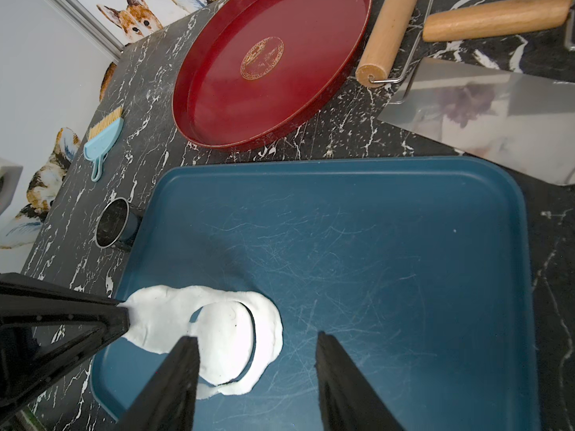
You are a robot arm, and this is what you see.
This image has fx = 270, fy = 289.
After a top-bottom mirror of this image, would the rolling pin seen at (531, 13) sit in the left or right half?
right

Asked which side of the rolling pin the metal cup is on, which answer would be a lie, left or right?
right

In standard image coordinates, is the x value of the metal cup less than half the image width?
yes

